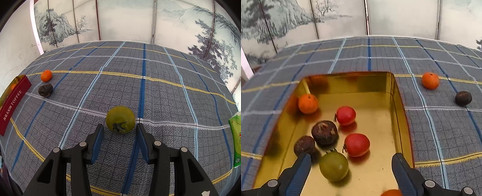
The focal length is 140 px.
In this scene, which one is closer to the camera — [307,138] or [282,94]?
[307,138]

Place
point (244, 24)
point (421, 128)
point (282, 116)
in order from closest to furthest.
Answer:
point (282, 116) < point (421, 128) < point (244, 24)

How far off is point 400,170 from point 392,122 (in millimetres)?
141

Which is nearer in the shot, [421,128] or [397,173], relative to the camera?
[397,173]

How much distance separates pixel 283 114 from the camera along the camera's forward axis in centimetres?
19.4

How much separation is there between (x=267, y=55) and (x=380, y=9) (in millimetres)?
1198

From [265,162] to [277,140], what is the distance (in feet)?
0.14

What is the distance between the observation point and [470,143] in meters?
0.18

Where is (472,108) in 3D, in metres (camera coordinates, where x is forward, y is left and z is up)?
(0.240, -0.237, -0.013)

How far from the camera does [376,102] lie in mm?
265

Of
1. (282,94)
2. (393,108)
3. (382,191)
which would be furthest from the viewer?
(282,94)

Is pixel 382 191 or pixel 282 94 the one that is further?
pixel 282 94

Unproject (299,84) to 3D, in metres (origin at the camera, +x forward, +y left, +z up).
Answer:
(0.244, 0.112, 0.027)

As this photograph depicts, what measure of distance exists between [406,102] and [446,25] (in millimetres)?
885

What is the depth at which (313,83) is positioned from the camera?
0.27m

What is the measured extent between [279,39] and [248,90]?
41.31 inches

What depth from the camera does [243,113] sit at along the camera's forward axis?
0.896 feet

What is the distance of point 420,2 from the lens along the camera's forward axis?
722mm

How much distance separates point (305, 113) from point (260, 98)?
0.595ft

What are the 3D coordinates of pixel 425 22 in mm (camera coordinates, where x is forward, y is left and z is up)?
(809, -436, 517)

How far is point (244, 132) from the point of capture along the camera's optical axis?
0.22 meters

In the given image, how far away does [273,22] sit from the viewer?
3.344 ft

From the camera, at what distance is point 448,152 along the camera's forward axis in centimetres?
17.5
